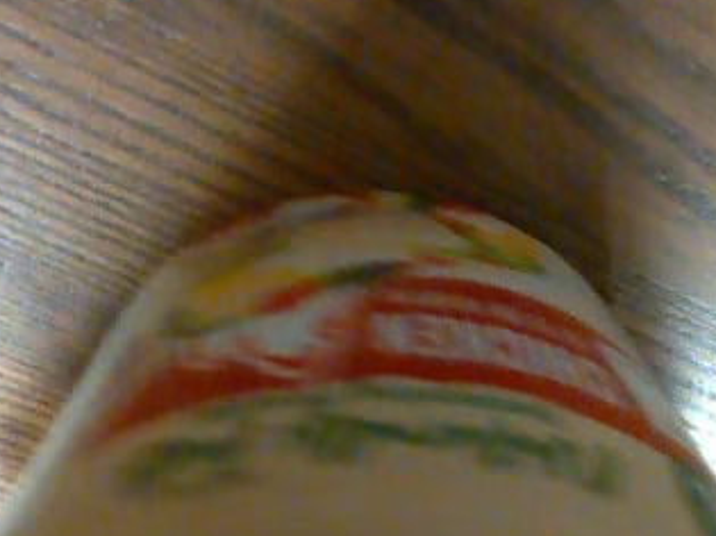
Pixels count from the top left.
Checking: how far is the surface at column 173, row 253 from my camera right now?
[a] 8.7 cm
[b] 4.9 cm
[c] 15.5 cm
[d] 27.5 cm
a
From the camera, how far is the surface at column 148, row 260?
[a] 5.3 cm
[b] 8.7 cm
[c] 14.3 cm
b
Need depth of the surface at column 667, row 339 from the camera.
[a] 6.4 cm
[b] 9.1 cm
b
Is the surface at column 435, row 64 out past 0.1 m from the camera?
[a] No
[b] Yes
a
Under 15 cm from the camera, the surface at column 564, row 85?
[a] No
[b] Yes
b
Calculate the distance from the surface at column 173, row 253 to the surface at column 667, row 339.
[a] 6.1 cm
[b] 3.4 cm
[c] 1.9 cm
a
